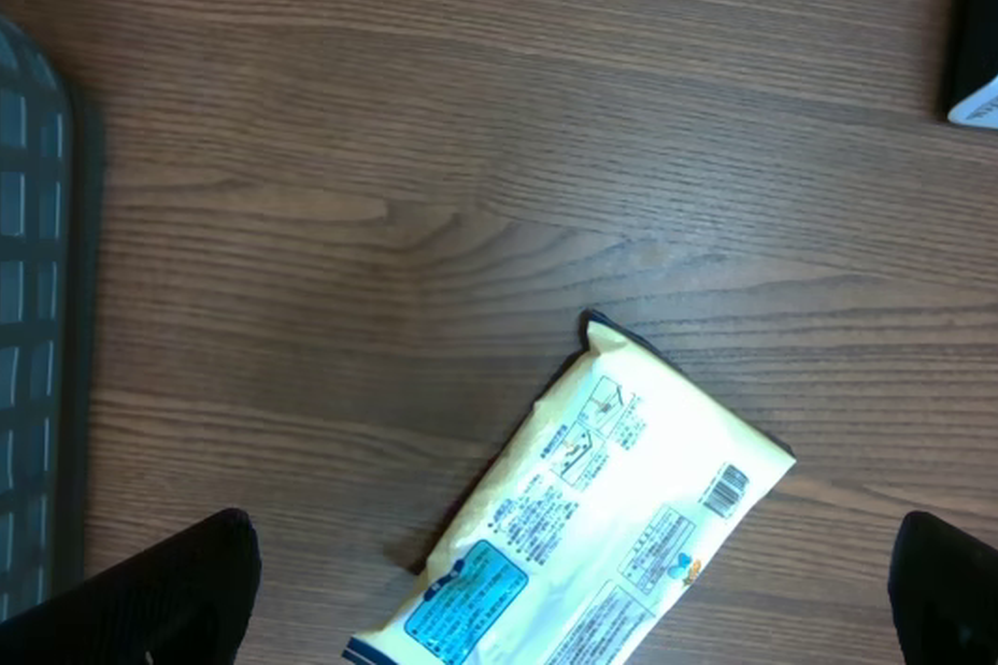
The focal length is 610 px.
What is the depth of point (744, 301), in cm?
34.2
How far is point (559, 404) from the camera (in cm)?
33.0
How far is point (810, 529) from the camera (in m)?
0.354
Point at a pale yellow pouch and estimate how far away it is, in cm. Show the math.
Pixel: (630, 475)
Endpoints: (478, 488), (656, 621)
Apparent span = √((656 − 478)² + (621 − 488)²) = 222 px
Physical span ≈ 11.3 cm
Distance from the camera = focal length × physical span ÷ apparent span = 610 × 11.3 ÷ 222 = 31.0 cm
